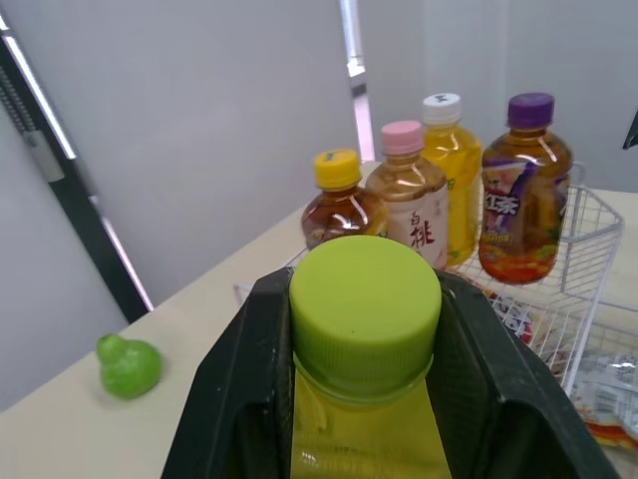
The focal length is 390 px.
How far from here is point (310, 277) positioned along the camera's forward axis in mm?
82

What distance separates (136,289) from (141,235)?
0.365 ft

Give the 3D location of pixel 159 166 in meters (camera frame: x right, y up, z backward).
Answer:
(-0.324, 0.147, -0.789)

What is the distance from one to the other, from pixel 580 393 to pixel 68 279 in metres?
0.782

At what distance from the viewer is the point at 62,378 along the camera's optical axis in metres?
0.548

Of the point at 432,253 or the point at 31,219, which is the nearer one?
the point at 432,253

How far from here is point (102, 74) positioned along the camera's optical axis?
2.141 ft

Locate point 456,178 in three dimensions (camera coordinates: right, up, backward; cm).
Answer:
(11.3, 5.1, -32.7)

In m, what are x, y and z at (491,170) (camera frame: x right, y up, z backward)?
(0.134, 0.054, -0.305)

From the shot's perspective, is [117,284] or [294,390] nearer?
[294,390]

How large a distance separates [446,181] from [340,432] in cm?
24.9

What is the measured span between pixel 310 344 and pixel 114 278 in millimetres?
785

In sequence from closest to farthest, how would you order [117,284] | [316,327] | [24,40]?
[316,327] < [24,40] < [117,284]

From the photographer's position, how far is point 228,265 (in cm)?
72.6

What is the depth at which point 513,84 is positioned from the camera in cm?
95.1

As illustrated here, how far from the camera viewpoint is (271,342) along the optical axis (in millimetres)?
65

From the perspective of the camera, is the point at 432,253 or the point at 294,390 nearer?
the point at 294,390

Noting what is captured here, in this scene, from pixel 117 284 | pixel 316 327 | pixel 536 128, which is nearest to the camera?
pixel 316 327

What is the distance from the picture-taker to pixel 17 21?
0.559m

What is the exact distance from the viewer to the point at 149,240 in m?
0.811

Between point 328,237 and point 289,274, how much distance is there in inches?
7.40

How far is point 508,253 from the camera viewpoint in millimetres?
337

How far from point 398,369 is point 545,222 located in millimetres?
290
